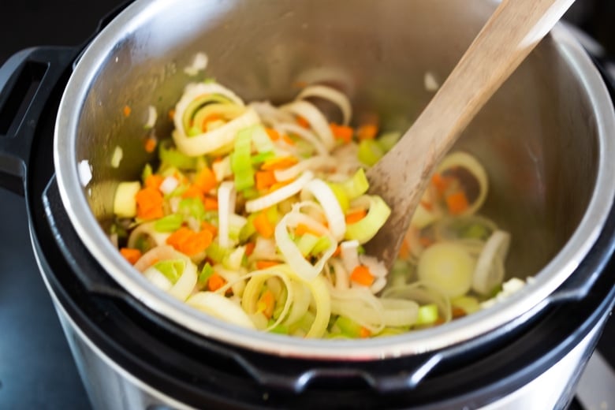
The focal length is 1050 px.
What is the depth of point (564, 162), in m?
0.421
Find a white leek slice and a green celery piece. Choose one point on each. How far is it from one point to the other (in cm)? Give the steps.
White leek slice: pixel (212, 136), depth ≈ 45.2 cm
Green celery piece: pixel (243, 160), depth ≈ 44.6 cm
Offset across the image ≈ 1.7 cm
Depth offset = 45.2 - 44.6 = 0.6 cm
Distance = sqrt(offset across the image^2 + depth offset^2) = sqrt(1.7^2 + 0.6^2) = 1.8 cm
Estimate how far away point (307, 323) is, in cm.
40.5
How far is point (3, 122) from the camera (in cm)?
38.4
